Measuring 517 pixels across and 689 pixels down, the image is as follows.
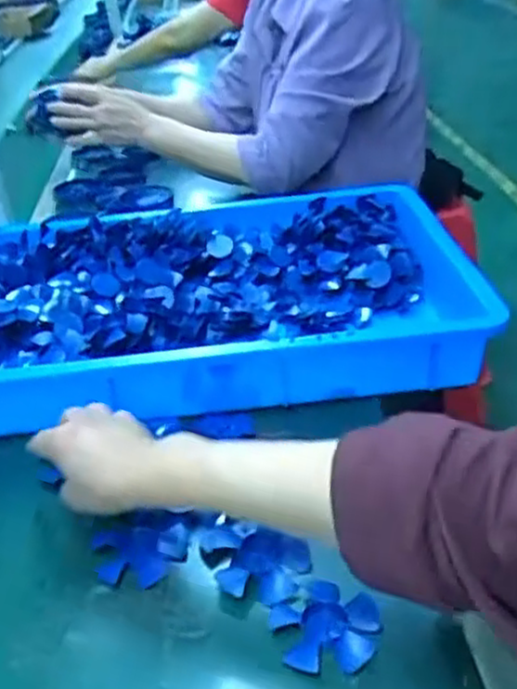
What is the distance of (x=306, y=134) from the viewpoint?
3.807ft

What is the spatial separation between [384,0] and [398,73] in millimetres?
108

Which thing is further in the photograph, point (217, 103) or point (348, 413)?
point (217, 103)

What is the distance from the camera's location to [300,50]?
1.15 metres

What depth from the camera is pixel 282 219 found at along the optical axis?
3.071ft

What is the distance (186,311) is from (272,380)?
0.16 meters

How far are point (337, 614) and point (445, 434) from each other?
0.16 m

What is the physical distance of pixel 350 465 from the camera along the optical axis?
40.8 centimetres

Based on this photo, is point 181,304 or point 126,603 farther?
point 181,304

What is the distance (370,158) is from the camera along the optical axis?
4.160ft

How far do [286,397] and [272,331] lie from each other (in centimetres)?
12.2

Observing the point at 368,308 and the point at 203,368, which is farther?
the point at 368,308

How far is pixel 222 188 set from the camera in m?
1.25

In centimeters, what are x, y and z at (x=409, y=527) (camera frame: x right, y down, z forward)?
(8.1, 9.9, 39.0)

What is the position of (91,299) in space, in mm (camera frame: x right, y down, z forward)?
(-182, -49, 786)

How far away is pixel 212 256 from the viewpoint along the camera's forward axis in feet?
2.86

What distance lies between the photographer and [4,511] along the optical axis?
0.59 m

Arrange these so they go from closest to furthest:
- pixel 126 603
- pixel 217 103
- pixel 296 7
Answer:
pixel 126 603 < pixel 296 7 < pixel 217 103

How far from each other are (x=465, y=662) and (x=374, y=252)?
496 mm

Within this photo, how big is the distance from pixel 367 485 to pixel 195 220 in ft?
1.88

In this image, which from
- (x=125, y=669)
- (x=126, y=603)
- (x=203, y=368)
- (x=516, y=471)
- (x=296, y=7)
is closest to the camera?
(x=516, y=471)

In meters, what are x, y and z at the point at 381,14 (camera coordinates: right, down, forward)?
(0.178, -0.477, 1.102)

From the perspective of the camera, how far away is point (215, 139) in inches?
45.72
